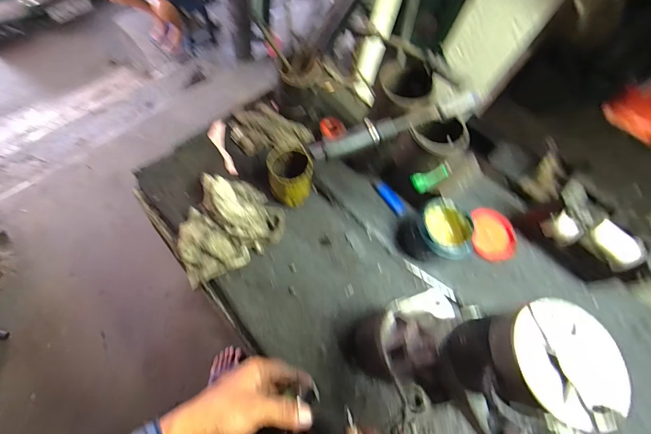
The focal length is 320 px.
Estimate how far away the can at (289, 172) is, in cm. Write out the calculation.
Edge pixels: (291, 143), (291, 208)
Actual span ≈ 12.5 cm
Apparent span = 208 - 143 = 65 px
Distance from the camera = focal length · actual span / apparent span = 320 · 12.5 / 65 = 61.5 cm
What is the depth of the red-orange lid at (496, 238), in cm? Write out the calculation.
Edge pixels: (492, 209), (492, 262)
Actual span ≈ 10.2 cm
Apparent span = 262 - 209 = 53 px
Distance from the camera = focal length · actual span / apparent span = 320 · 10.2 / 53 = 61.6 cm
